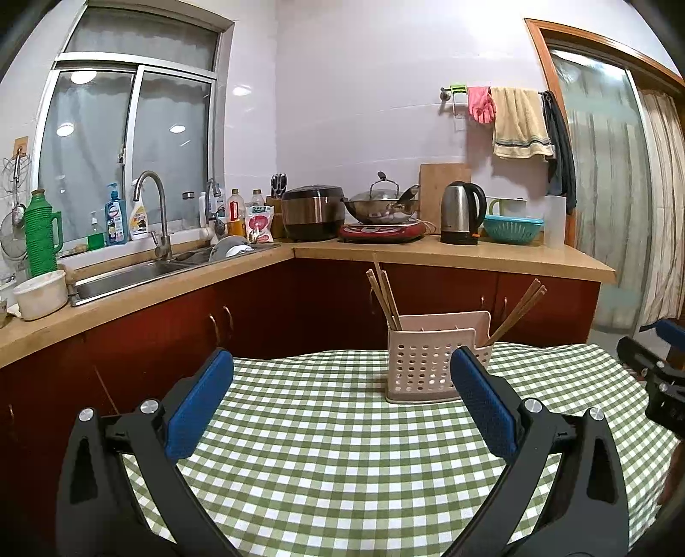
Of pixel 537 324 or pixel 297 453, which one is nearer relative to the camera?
pixel 297 453

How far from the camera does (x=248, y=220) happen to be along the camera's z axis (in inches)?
46.90

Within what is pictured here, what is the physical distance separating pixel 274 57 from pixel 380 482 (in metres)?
2.280

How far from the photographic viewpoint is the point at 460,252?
75.6 centimetres

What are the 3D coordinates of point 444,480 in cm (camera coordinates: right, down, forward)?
(13.2, 26.6, 24.8)

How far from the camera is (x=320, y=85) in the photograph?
134.7 centimetres

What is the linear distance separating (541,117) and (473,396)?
4.422 feet

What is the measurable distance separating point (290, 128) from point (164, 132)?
0.818 meters

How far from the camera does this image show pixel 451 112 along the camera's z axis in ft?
3.489

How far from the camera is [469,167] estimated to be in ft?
3.597

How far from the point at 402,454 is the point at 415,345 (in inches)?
6.64

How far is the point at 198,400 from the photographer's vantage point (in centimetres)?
7.8

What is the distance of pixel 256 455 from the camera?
307 millimetres

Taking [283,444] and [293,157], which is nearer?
[283,444]

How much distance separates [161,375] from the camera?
52.7cm

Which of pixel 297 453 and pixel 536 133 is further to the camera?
pixel 536 133

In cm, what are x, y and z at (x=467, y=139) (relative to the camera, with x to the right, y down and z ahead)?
(61.1, -67.7, 106.9)
